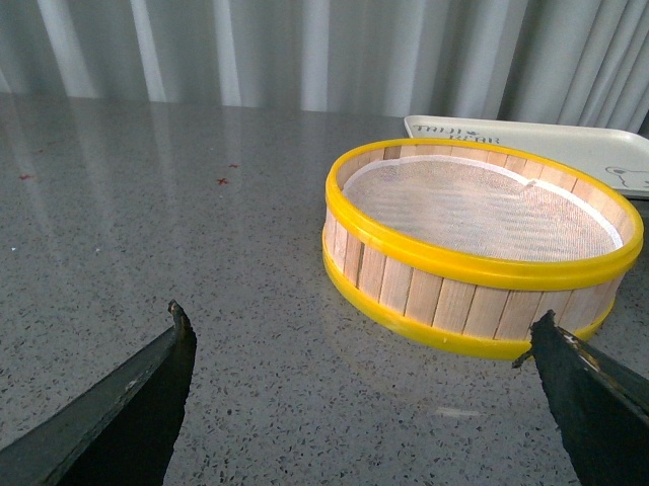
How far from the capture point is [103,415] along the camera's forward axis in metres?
0.066

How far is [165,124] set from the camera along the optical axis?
0.642 meters

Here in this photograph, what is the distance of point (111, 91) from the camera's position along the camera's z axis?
766 mm

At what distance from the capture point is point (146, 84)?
0.735 metres

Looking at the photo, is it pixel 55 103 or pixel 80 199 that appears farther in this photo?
pixel 55 103

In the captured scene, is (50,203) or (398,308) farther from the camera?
(50,203)

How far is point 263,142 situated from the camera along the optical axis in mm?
581

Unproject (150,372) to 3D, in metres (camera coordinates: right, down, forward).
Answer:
(-0.033, 0.023, 0.077)

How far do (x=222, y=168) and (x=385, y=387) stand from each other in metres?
0.352

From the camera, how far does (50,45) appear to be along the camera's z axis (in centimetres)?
70.7

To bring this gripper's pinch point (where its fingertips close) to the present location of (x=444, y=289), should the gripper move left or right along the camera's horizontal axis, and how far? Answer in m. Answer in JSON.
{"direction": "right", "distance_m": 0.058}

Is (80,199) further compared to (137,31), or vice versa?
(137,31)

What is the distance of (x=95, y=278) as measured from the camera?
29.1cm

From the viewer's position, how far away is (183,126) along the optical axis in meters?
0.641

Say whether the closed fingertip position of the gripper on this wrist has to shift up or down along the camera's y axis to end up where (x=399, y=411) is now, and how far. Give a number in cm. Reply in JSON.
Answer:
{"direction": "down", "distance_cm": 6.2}

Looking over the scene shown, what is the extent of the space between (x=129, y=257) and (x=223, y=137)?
0.330 m

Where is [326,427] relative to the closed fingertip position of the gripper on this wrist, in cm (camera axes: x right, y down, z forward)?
(-0.8, 6.6, 9.5)

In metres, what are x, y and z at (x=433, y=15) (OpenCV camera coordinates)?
(0.173, -0.370, 0.635)

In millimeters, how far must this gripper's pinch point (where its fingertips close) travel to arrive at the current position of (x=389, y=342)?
156

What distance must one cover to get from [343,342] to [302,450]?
74mm

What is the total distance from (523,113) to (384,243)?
64.2 cm

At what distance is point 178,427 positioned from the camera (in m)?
0.091

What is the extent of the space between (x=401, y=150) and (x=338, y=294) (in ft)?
0.563

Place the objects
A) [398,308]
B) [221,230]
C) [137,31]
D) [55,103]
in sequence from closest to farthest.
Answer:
[398,308] → [221,230] → [137,31] → [55,103]

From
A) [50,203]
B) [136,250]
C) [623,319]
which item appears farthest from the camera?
[50,203]

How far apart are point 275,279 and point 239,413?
11.4cm

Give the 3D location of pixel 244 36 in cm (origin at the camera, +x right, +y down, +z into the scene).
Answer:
(-13.1, -35.2, 66.5)
